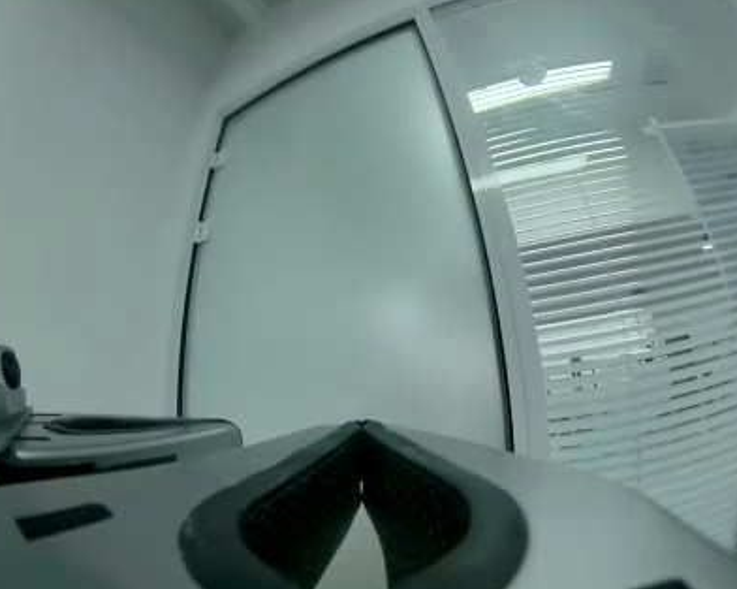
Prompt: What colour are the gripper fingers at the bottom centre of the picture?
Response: Black

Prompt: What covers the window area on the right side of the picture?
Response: Horizontal slatted blinds

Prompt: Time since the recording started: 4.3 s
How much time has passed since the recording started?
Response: 4.3 seconds have passed since the recording started.

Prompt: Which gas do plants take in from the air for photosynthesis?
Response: Carbon dioxide

Prompt: I'm trying to figure out if the spot at (x=226, y=181) or the door seen at (x=350, y=251) is closer to the camera. Which? Tell me briefly.
Response: The door seen at (x=350, y=251) sits closer.

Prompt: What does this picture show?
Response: A low view from a gripper over a pale surface, looking up at a frosted door beside a glass panel with blinds in a room with plain walls.

